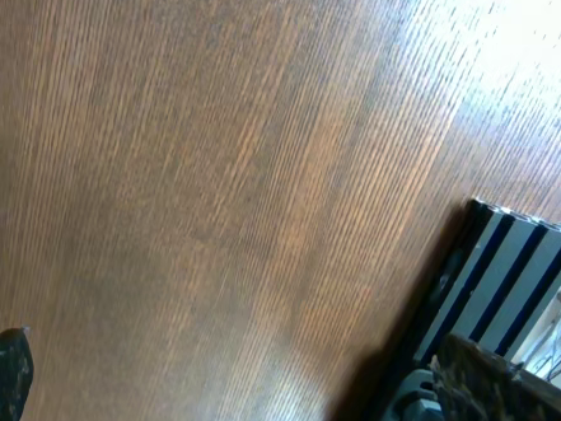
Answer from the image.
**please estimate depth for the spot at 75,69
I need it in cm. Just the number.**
20.3

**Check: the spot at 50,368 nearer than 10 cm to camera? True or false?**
False.

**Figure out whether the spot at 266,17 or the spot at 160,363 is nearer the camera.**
spot at 266,17

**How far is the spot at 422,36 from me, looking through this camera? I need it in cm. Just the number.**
21.7

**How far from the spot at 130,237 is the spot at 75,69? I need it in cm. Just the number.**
9.8

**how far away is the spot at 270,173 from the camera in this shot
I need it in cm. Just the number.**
23.3

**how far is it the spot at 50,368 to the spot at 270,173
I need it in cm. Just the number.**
20.1

